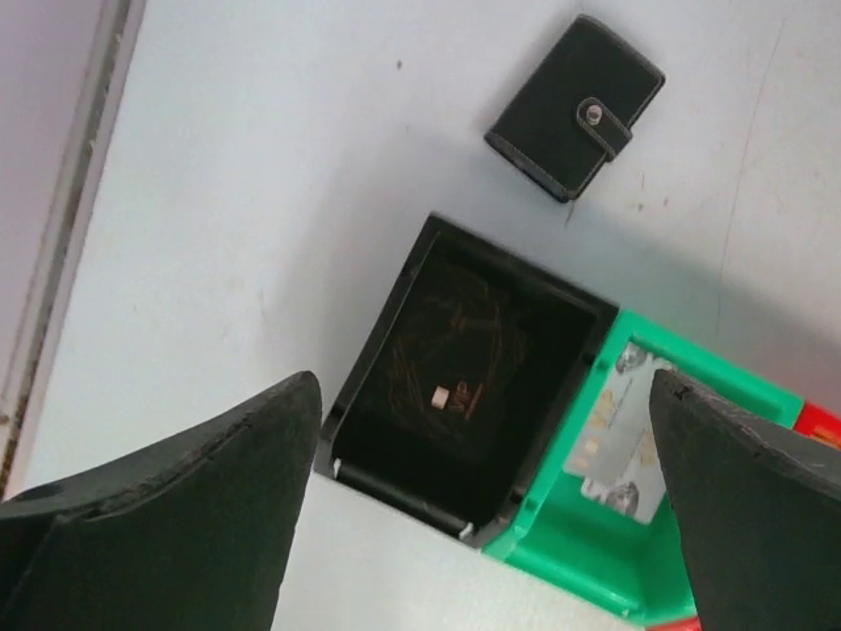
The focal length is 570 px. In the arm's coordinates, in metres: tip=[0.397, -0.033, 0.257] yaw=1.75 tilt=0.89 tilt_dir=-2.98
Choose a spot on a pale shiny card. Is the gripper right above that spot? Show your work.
Pale shiny card: pixel (618, 435)
Going straight down, the gripper lands at: (478, 347)
Error right in the image ≈ 0.095 m
Error up in the image ≈ -0.062 m
Image right, in the arm's axes = (cos(yaw), sin(yaw)) = (cos(1.75), sin(1.75)) = (-0.178, 0.984)
Image up, in the arm's axes = (-sin(yaw), cos(yaw)) = (-0.984, -0.178)
Move = error right × image right + error up × image up = 0.095 × (-0.178, 0.984) + (-0.062) × (-0.984, -0.178) = (0.044, 0.105) m
Target = tip + move = (0.397, -0.033) + (0.044, 0.105) = (0.441, 0.072) m
Length of the move = √(0.044² + 0.105²) = 0.114 m
Lined up (within 0.02 m)? 0.114 ≥ 0.02, so no
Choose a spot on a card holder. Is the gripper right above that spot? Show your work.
Card holder: pixel (574, 108)
Going straight down, the gripper lands at: (478, 347)
Error right in the image ≈ 0.064 m
Error up in the image ≈ 0.157 m
Image right, in the arm's axes = (cos(yaw), sin(yaw)) = (cos(1.75), sin(1.75)) = (-0.178, 0.984)
Image up, in the arm's axes = (-sin(yaw), cos(yaw)) = (-0.984, -0.178)
Move = error right × image right + error up × image up = 0.064 × (-0.178, 0.984) + 0.157 × (-0.984, -0.178) = (-0.166, 0.035) m
Target = tip + move = (0.397, -0.033) + (-0.166, 0.035) = (0.231, 0.002) m
Length of the move = √((-0.166)² + 0.035²) = 0.170 m
Lined up (within 0.02 m)? 0.170 ≥ 0.02, so no
